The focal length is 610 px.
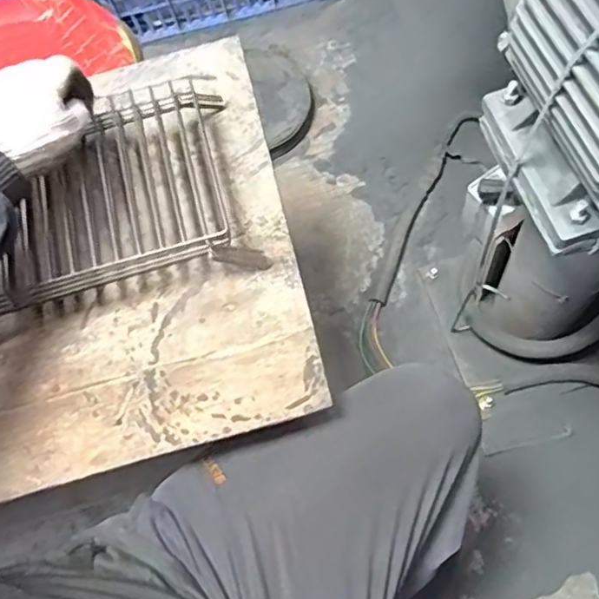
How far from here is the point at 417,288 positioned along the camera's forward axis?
1105 mm

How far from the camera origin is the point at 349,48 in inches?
53.80

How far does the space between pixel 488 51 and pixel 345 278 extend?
0.56 m

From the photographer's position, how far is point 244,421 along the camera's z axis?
54.1 centimetres

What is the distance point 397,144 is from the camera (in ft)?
4.03

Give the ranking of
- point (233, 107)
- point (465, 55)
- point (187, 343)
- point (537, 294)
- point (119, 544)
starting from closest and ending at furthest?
point (119, 544), point (187, 343), point (233, 107), point (537, 294), point (465, 55)

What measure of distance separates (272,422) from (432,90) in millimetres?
931

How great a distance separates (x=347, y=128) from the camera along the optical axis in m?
1.28

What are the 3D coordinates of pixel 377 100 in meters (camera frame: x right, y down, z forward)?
(0.172, -0.434, 1.291)

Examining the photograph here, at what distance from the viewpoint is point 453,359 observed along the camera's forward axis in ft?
3.36

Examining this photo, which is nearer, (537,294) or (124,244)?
(124,244)

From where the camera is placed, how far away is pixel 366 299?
3.641 ft

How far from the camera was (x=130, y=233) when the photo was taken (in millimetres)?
625

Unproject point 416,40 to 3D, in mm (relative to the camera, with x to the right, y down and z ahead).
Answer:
(261, -574, 1300)

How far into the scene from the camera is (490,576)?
3.004 ft

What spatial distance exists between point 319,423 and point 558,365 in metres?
0.57

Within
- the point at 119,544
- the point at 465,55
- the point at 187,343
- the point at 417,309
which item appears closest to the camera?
the point at 119,544

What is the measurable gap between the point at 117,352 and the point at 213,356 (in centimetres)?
9.2

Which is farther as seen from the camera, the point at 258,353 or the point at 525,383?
the point at 525,383

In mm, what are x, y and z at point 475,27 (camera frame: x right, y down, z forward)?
(371, -572, 1222)

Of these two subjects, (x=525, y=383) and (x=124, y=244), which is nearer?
(x=124, y=244)

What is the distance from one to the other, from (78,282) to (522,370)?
712mm

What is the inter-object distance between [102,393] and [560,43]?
504mm
